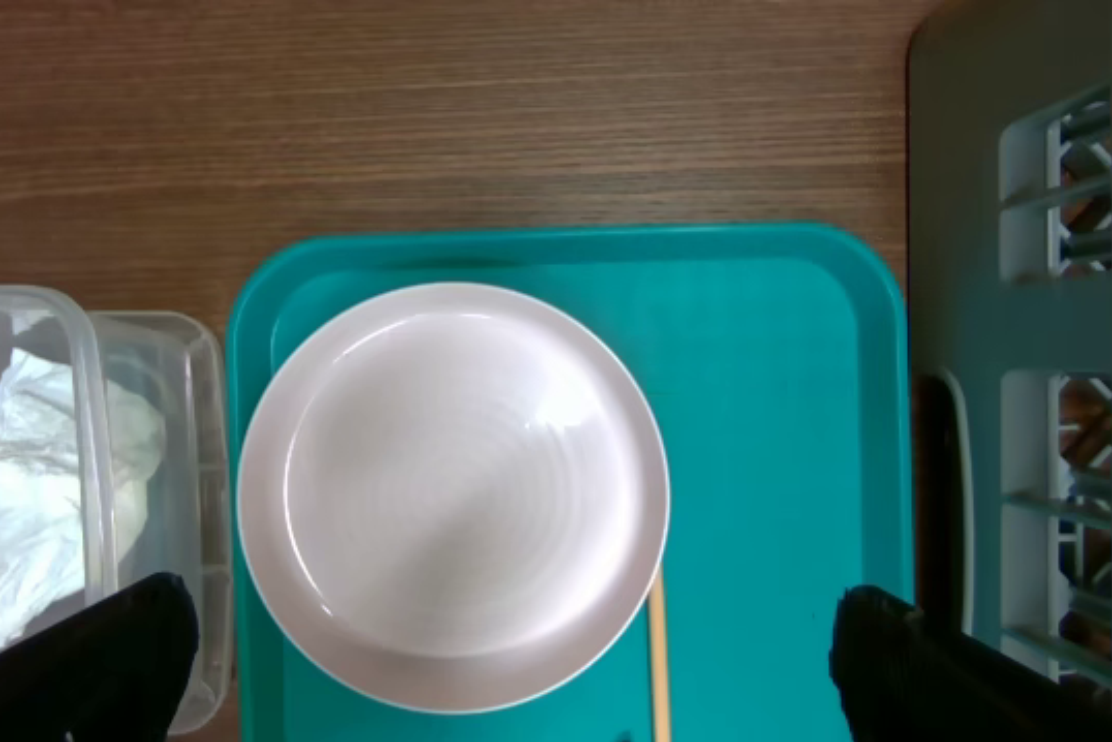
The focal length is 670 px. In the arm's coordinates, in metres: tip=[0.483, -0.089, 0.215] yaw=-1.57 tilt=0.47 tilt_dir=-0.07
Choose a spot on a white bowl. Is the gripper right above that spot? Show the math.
White bowl: at (457, 488)
Where the gripper would land: (497, 454)
Error right in the image ≈ -0.018 m
Error up in the image ≈ -0.016 m
Image right, in the arm's axes = (cos(yaw), sin(yaw)) = (cos(-1.57), sin(-1.57)) = (0.001, -1.000)
Image up, in the arm's axes = (-sin(yaw), cos(yaw)) = (1.000, 0.001)
Move = error right * image right + error up * image up = -0.018 * (0.001, -1.000) + (-0.016) * (1.000, 0.001) = (-0.016, 0.018) m
Target = tip + move = (0.483, -0.089) + (-0.016, 0.018) = (0.467, -0.071) m
Length of the move = sqrt((-0.016)^2 + 0.018^2) = 0.024 m
Lined up (within 0.02 m)? 0.024 >= 0.02, so no
